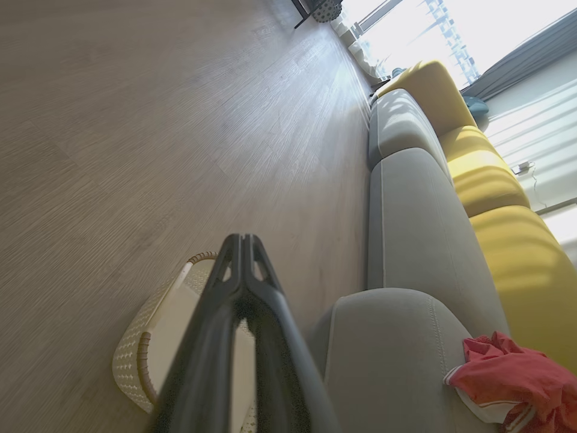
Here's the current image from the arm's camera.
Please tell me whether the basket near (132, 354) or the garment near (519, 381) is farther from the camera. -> The garment
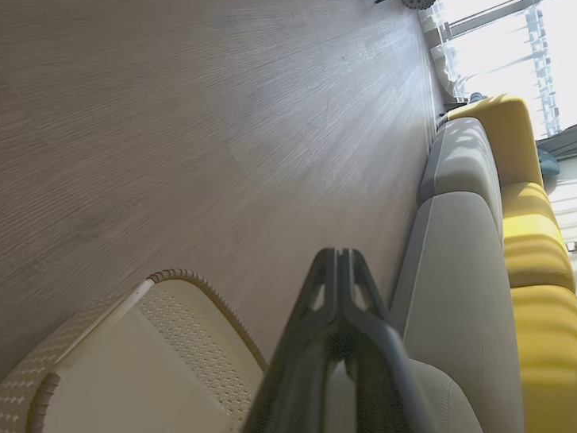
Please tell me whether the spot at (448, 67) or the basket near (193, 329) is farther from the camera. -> The spot at (448, 67)
